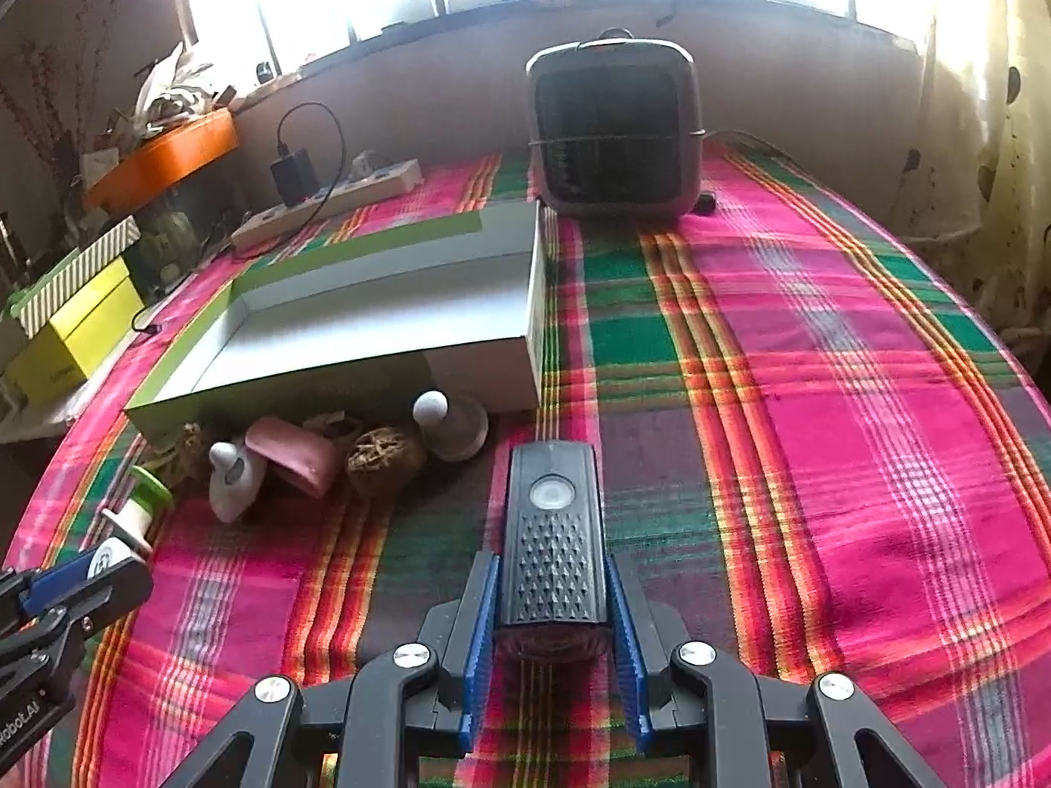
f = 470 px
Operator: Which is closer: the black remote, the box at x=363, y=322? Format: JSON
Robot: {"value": "black remote"}
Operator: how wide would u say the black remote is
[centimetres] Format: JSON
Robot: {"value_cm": 2.5}
